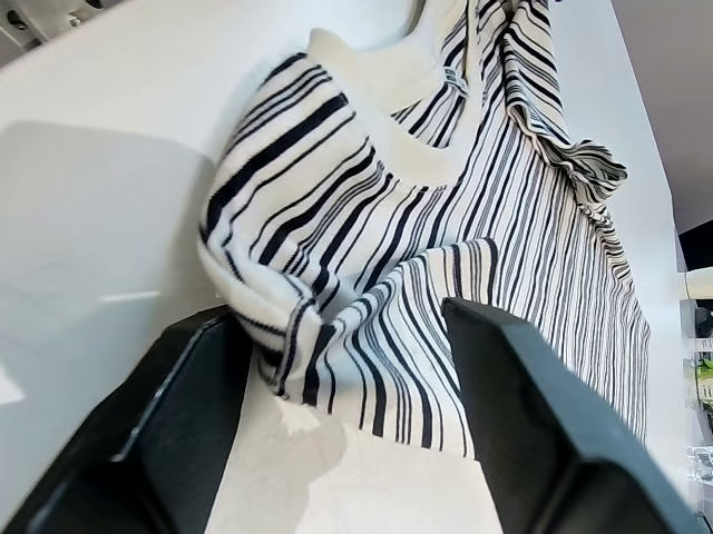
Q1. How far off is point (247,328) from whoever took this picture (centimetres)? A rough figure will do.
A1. 8cm

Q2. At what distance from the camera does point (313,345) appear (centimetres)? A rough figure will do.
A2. 8cm

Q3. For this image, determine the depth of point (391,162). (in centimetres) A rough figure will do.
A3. 14cm

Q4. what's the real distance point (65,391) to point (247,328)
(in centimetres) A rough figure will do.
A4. 4cm

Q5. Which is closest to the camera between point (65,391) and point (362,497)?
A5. point (65,391)

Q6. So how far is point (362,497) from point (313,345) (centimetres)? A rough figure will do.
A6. 7cm

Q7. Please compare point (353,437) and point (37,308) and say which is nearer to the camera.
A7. point (37,308)

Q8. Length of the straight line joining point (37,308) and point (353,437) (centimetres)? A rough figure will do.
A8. 10cm

